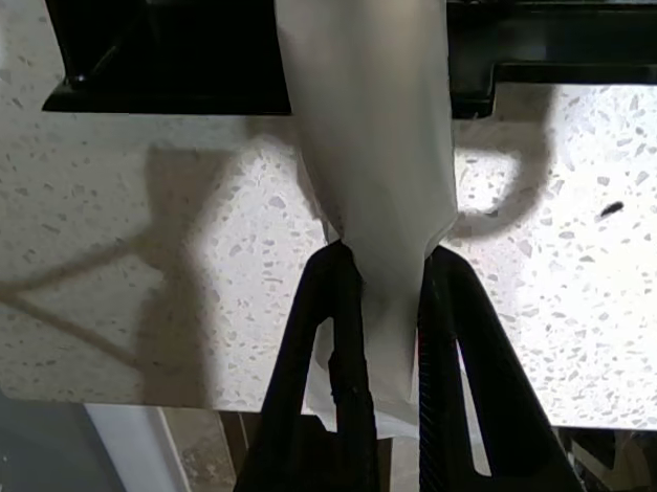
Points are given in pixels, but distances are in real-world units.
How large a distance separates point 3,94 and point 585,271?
0.605 ft

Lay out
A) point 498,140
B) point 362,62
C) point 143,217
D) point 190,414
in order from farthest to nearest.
1. point 190,414
2. point 143,217
3. point 498,140
4. point 362,62

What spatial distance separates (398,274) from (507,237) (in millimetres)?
93

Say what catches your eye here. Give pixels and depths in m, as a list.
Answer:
- long slim translucent-white packet (368,101): 0.115 m

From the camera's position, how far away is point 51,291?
0.251 meters

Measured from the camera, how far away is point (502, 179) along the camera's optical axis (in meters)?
0.202

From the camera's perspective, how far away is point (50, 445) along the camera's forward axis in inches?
56.79

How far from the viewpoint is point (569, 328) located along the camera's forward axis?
0.236m

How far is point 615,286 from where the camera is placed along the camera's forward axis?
0.221m

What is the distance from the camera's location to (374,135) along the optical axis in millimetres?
119

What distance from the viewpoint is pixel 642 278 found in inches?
8.60

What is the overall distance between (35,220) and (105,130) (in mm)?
47

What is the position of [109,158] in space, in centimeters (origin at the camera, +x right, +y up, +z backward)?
(-6.7, 2.6, -21.1)

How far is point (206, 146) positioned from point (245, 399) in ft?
0.389

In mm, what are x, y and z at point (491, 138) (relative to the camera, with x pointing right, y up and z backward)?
(46, 30, -194)

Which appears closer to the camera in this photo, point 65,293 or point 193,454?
point 65,293

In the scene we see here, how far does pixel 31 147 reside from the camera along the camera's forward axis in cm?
21.1

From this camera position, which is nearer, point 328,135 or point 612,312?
point 328,135
